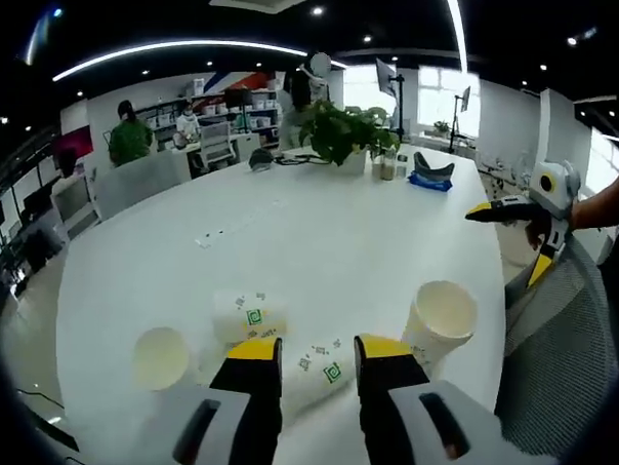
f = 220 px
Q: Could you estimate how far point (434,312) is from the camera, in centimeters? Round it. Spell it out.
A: Nineteen centimetres
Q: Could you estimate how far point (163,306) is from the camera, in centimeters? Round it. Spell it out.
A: Twenty-nine centimetres
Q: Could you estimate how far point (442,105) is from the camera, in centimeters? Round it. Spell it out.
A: Three hundred ninety-seven centimetres
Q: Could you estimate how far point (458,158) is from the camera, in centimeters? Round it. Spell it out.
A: One hundred thirty-six centimetres
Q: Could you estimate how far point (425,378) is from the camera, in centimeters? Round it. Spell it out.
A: Six centimetres
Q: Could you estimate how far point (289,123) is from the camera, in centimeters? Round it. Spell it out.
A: One hundred fifty-six centimetres
